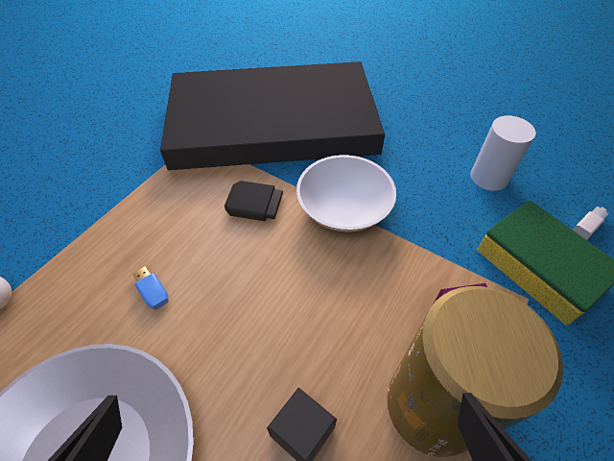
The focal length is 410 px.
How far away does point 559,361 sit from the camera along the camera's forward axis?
19.1cm

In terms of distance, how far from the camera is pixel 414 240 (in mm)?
383

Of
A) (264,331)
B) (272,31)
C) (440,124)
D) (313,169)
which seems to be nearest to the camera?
(264,331)

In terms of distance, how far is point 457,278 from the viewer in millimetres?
357

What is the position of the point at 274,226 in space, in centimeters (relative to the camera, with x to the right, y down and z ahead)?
(-3.1, -0.4, 39.1)

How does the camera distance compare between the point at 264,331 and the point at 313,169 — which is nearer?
the point at 264,331

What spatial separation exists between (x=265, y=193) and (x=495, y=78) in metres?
0.362

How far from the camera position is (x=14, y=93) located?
52.1 centimetres

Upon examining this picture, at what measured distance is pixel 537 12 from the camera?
0.644 metres

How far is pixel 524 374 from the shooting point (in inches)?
7.36

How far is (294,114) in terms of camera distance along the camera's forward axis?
0.445 metres

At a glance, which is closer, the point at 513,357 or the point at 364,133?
the point at 513,357

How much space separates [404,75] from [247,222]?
311 millimetres

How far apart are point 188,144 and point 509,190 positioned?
33.4 cm

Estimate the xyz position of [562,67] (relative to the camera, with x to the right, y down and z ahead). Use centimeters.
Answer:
(34.7, -22.1, 55.3)

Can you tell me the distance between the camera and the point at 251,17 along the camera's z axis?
25.09 inches

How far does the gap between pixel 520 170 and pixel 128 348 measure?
0.415 meters
